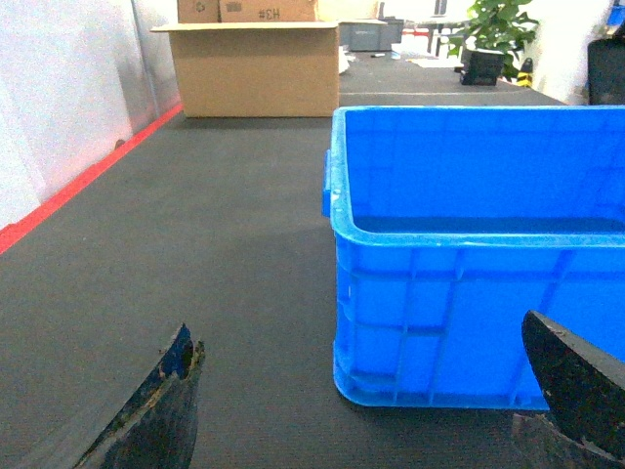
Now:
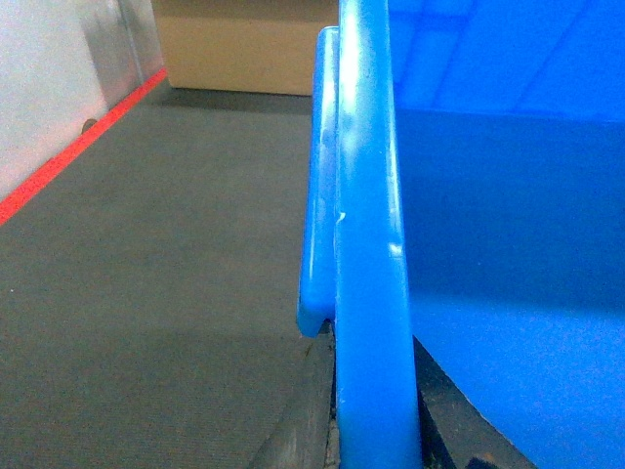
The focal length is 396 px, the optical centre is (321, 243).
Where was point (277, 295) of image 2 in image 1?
[303, 227]
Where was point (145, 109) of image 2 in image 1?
[167, 132]
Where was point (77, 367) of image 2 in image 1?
[153, 271]
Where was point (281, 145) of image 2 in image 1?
[287, 147]
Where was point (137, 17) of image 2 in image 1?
[156, 65]
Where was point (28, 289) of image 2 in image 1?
[99, 234]
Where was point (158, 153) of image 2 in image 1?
[185, 157]
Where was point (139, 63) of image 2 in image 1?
[156, 101]
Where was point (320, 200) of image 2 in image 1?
moved
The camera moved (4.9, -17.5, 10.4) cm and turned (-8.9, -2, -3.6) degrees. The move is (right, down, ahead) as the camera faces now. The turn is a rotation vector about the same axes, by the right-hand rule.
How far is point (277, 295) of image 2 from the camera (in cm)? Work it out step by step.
In image 1: (303, 227)
Lens distortion: small
Corrected for the turn = (303, 227) rotated by (8.9, 2, 3.6) degrees = (320, 164)
Shift in y = 164 - 295 = -131 px
Pixels from centre = 164 - 243 = -79 px
Depth = (focal length * move down - pixels from centre * move ahead) / shift = (396 * (-17.5) - (-79) * 10.4) / (-131) = (-6930 - (-821.6)) / (-131) = -6108.4 / (-131) = 46.6 cm
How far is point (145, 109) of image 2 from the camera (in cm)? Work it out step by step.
In image 1: (167, 132)
Lens distortion: small
Corrected for the turn = (167, 132) rotated by (8.9, 2, 3.6) degrees = (184, 54)
Shift in y = 54 - 109 = -55 px
Pixels from centre = 54 - 243 = -189 px
Depth = (focal length * move down - pixels from centre * move ahead) / shift = (396 * (-17.5) - (-189) * 10.4) / (-55) = (-6930 - (-1965.6)) / (-55) = -4964.4 / (-55) = 90.3 cm
